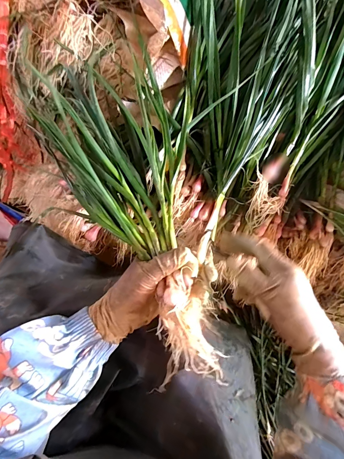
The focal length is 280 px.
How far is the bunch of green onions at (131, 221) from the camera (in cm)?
32.8
